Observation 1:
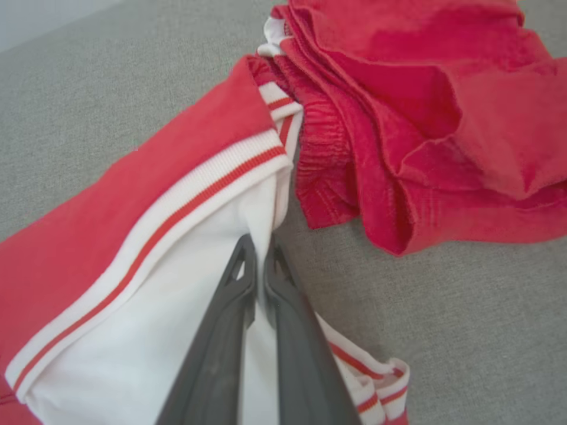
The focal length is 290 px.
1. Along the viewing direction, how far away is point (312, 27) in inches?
about 5.2 inches
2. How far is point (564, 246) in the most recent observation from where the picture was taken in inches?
about 5.9 inches
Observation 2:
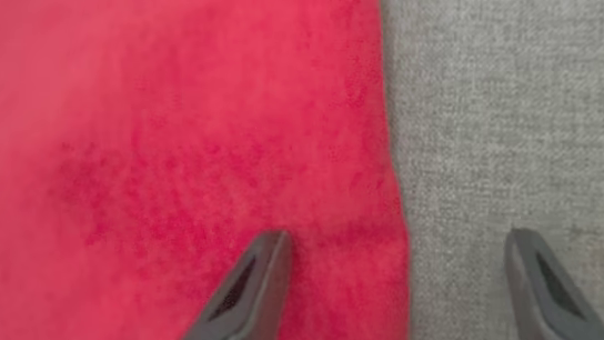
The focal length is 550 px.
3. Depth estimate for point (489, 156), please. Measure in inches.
about 4.1 inches
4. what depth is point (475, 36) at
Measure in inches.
about 4.4 inches
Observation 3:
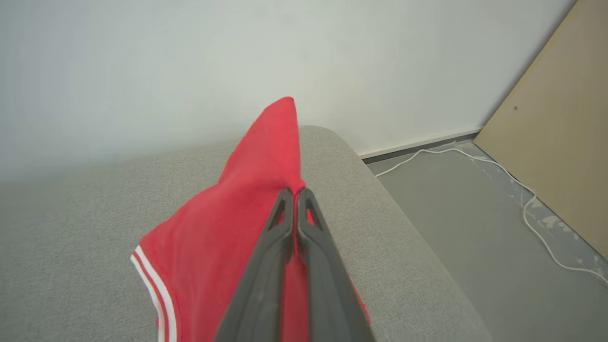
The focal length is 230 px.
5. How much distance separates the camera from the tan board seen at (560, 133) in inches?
about 26.1 inches
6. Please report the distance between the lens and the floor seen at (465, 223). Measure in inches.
about 26.4 inches
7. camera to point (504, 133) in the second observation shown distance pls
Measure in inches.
about 4.1 inches
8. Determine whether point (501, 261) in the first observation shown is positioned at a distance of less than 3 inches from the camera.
no
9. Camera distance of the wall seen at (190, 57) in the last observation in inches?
about 17.1 inches
